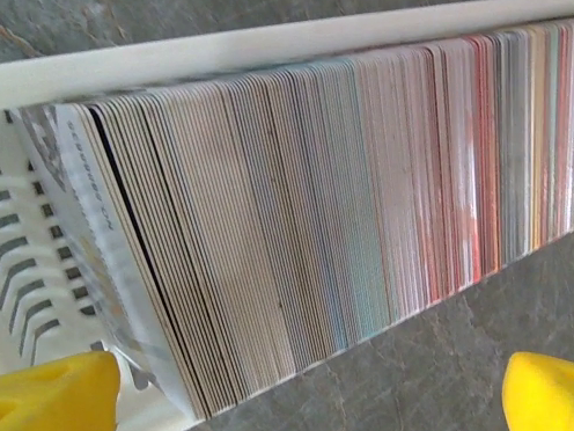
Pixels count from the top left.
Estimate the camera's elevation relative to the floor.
It's 15.3 centimeters up.
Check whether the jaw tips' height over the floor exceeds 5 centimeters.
yes
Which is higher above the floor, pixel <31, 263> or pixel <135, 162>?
Pixel <135, 162> is higher.
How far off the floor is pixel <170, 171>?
It's 5.6 centimeters up.
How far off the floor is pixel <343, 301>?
Its height is 5.7 centimeters.
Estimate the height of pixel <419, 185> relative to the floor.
It's 5.7 centimeters up.
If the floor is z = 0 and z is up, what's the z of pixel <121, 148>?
Its height is 5.6 centimeters.
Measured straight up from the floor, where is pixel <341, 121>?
Its height is 5.6 centimeters.
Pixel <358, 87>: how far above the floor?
Its height is 5.6 centimeters.
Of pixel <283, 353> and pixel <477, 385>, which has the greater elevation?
It's pixel <283, 353>.
